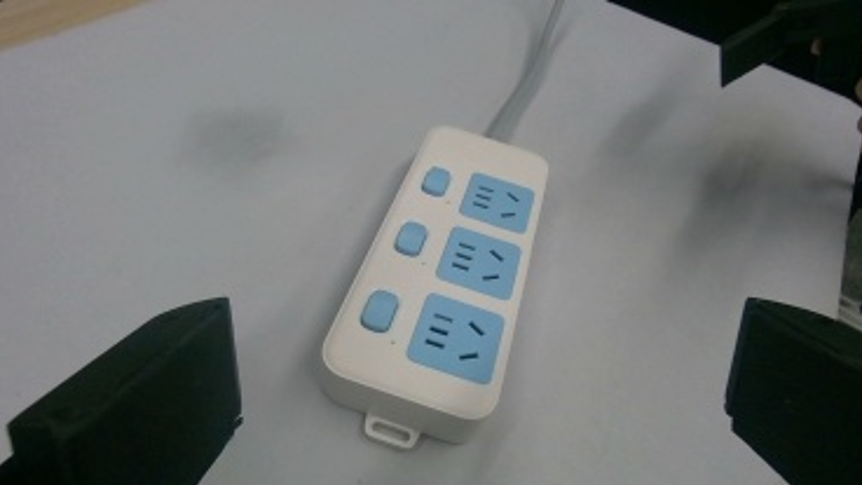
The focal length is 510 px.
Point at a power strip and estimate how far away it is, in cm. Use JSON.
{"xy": [439, 287], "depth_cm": 22.1}
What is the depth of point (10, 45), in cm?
31.9
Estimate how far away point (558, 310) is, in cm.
25.9
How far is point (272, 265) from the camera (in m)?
0.249
